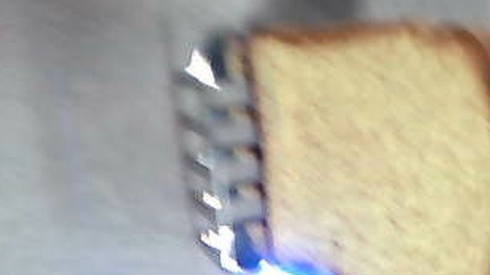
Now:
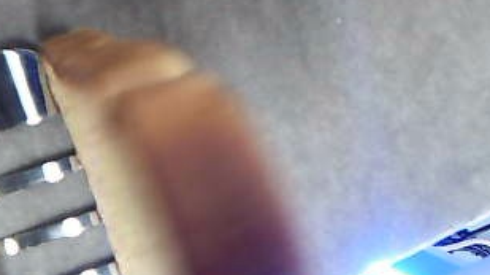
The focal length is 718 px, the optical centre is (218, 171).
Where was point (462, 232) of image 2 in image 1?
hidden
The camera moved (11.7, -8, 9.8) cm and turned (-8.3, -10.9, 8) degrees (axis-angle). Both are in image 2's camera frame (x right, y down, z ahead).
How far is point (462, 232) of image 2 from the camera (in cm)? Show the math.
Same point in image 1: hidden, so can't triangulate
Depth by eye ~ 26.1 cm
